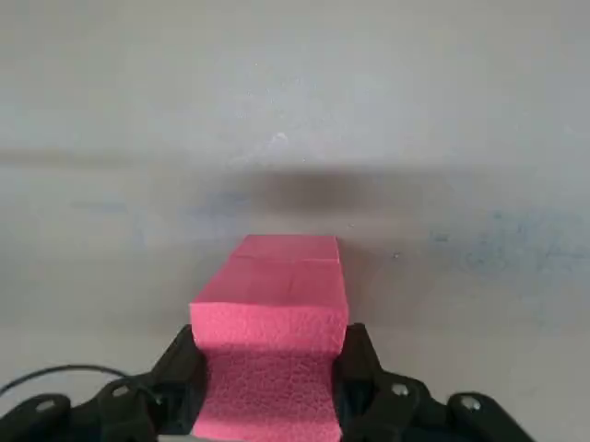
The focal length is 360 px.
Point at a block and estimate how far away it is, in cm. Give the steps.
Location: (269, 318)
Endpoints: (194, 338), (343, 338)
Size in the image = 343 - 194 = 149 px
True size ≈ 5.1 cm
Distance = focal length · true size / size in the image = 360 · 5.1 / 149 = 12.3 cm
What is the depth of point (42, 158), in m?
0.247
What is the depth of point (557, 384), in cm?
26.3
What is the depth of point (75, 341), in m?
0.273
